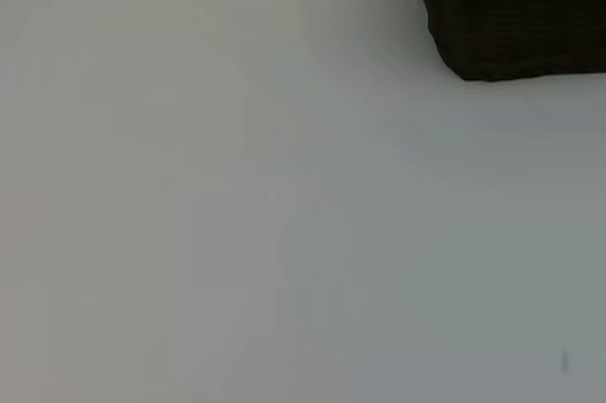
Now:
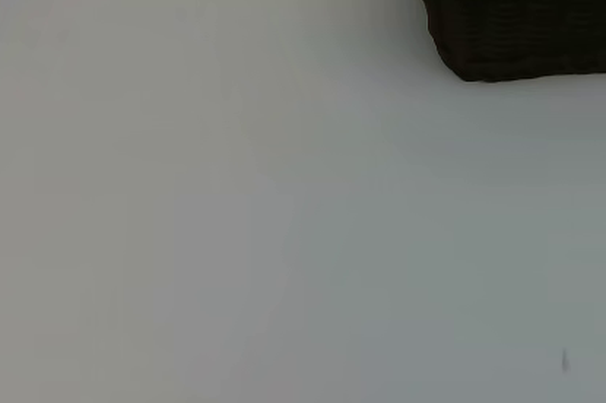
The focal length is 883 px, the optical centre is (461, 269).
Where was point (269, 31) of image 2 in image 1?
[269, 31]
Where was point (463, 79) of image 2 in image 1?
[463, 78]
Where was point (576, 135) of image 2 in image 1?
[576, 134]
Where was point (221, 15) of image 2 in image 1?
[221, 15]
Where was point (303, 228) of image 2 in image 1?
[303, 228]
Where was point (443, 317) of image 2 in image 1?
[443, 317]
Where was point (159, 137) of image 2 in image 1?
[160, 138]
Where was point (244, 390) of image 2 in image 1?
[245, 390]
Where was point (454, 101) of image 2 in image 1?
[455, 101]
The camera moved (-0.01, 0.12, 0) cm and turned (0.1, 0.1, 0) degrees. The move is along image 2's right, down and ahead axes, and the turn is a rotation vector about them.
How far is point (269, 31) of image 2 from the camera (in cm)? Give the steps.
In image 1: (269, 31)
Lens distortion: small
With the camera's turn undone = (269, 31) rotated by (-0.1, -0.1, 0) degrees = (267, 33)
Shift in x = 267 − 269 = -2 px, too small to triangulate
Depth by eye ≈ 54.8 cm
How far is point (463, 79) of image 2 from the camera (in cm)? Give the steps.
In image 1: (463, 78)
Lens distortion: small
With the camera's turn undone = (463, 78) rotated by (-0.1, -0.1, 0) degrees = (461, 80)
Shift in x = 461 − 463 = -2 px, too small to triangulate
Depth by eye ≈ 52.3 cm
